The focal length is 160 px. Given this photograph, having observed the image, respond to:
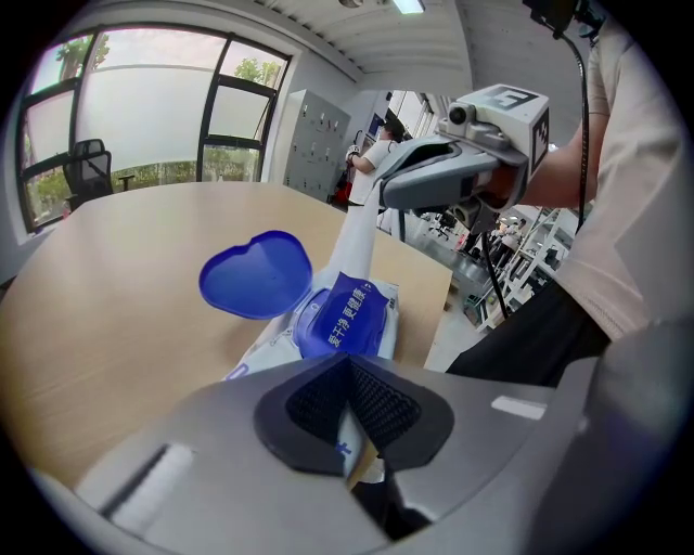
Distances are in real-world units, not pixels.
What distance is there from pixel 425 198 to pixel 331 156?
288.8 cm

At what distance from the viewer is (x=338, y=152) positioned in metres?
2.332

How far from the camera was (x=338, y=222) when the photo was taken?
1.743 feet

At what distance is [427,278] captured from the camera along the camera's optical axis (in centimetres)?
38.8

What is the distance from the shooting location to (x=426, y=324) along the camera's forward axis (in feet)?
0.801

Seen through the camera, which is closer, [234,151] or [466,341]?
[466,341]

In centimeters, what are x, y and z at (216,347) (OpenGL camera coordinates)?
(-11.7, -6.5, -11.7)

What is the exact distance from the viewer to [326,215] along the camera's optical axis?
0.567 m

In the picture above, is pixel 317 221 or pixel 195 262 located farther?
pixel 317 221

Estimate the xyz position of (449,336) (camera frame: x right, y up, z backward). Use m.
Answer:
(1.039, -0.626, -1.446)

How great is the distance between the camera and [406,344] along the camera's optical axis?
0.199 m

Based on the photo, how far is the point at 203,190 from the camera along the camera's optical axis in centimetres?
44.5

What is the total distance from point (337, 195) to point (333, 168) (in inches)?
33.30

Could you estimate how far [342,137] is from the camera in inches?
85.47

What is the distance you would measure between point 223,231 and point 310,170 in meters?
2.453

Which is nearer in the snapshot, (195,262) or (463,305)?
(195,262)

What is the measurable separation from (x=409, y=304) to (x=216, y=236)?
1.225 ft
